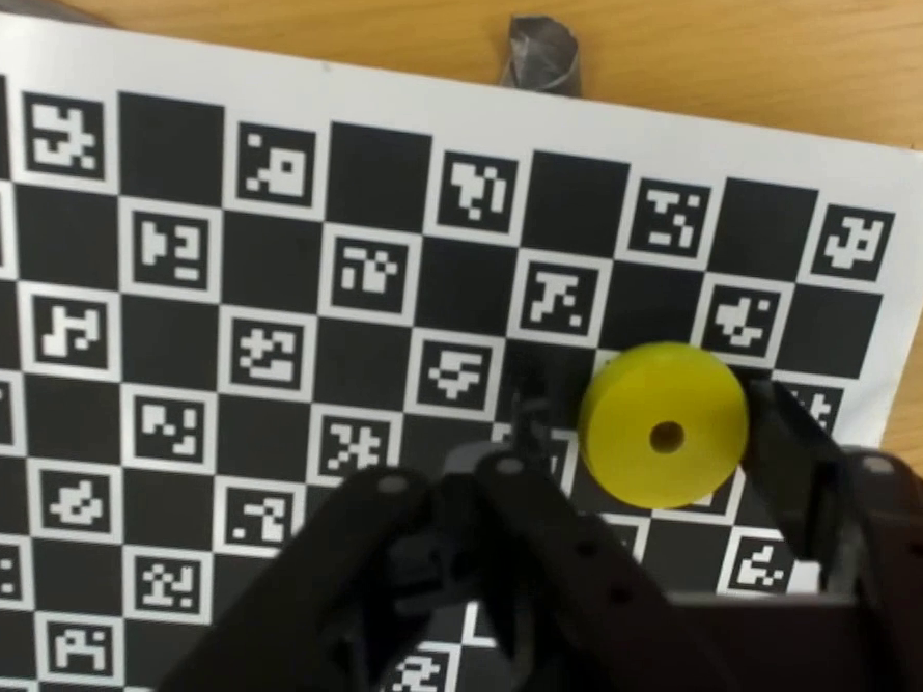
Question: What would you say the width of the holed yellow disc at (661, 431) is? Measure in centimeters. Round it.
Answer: 4cm

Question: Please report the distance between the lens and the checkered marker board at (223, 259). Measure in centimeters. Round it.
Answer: 16cm

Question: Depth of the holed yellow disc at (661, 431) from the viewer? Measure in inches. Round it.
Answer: 7in

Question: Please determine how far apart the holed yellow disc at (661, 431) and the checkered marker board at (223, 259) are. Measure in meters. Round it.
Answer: 0.10m

